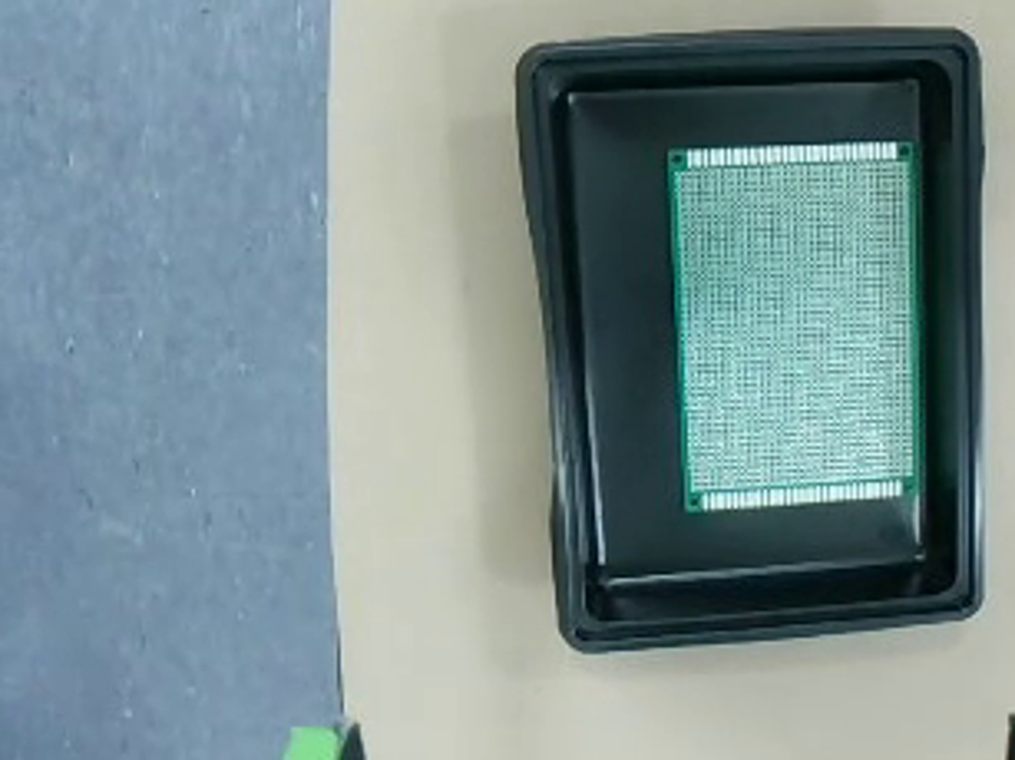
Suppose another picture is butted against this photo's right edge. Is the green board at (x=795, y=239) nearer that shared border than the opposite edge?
yes
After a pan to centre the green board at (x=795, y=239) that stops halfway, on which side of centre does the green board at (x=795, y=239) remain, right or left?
right
